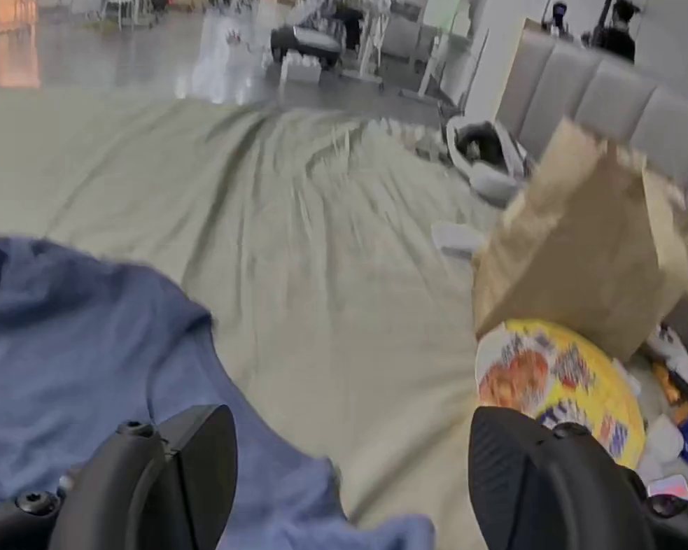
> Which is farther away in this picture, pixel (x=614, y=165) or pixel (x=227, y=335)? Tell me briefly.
Probably pixel (x=227, y=335).
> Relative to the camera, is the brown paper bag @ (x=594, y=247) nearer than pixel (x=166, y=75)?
yep
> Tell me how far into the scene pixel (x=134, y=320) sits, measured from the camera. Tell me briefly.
Looks like 0.329 meters.
